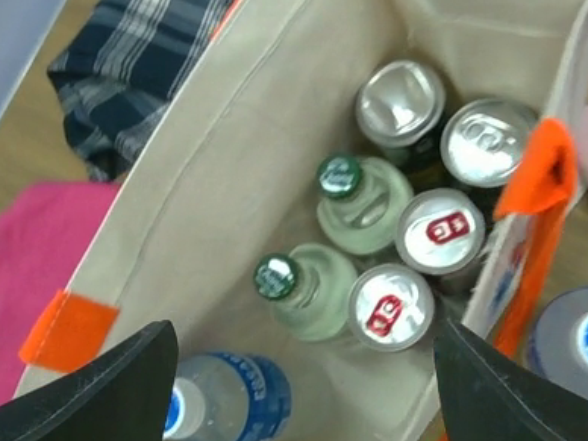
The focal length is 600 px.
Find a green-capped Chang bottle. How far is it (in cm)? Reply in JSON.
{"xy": [308, 282], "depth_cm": 35.0}
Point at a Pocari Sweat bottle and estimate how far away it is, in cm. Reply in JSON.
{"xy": [237, 403], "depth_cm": 33.3}
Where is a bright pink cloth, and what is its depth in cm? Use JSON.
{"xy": [35, 244], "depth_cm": 57.1}
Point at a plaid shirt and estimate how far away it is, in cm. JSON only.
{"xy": [118, 76], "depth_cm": 55.9}
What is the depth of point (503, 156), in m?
0.34
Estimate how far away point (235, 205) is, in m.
0.34
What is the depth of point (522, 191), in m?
0.22
